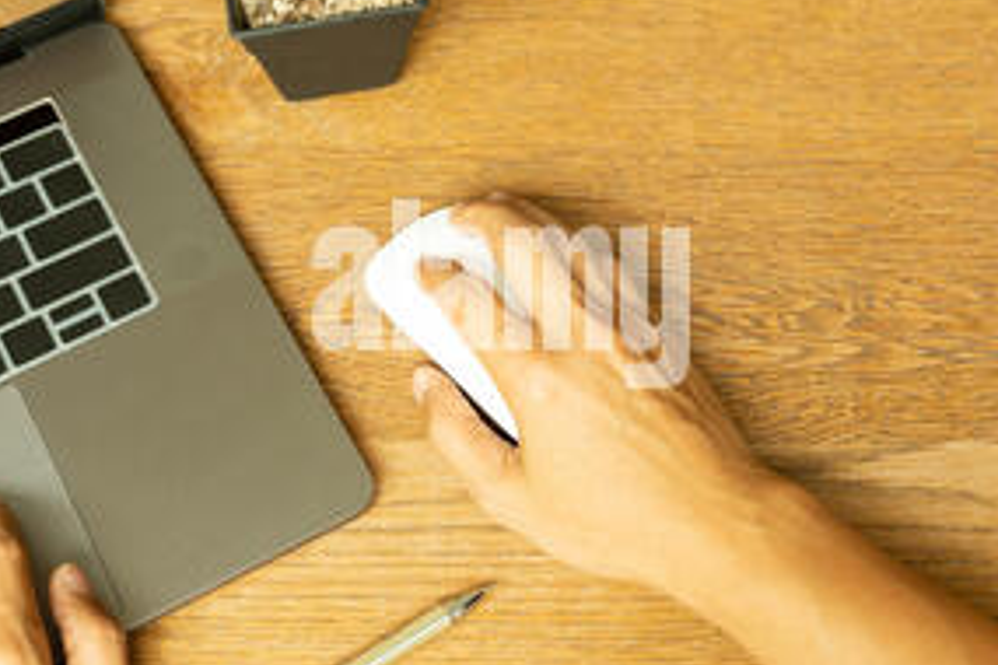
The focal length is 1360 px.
viewer distance to the black square plant pot:
47.8 centimetres.
distance between the black square plant pot at pixel 320,40 and the white computer mouse at pixel 428,316:
10.5 centimetres.
range to the white computer mouse:
49.7 centimetres.
